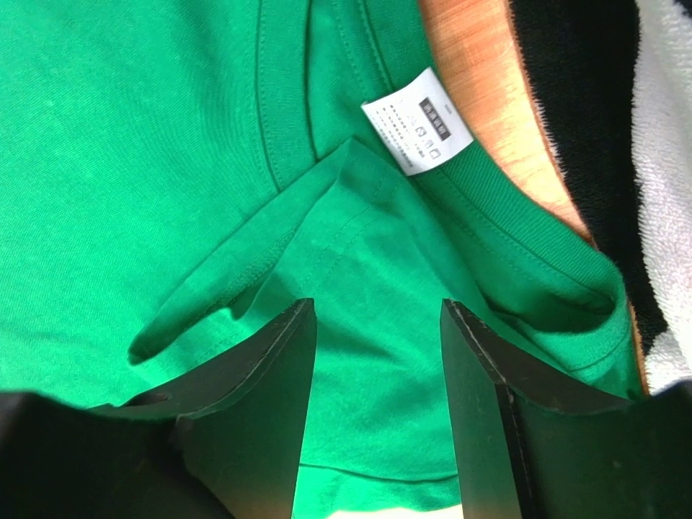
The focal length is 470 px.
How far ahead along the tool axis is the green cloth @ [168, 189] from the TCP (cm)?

About 6.6 cm along the axis.

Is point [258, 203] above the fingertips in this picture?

Yes.

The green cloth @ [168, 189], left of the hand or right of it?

My answer: left.

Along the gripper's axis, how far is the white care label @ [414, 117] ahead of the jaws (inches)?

2.4 in in the pointing direction.

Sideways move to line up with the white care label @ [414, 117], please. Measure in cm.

Maybe 1.3 cm to the right.

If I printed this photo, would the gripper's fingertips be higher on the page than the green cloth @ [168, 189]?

No.

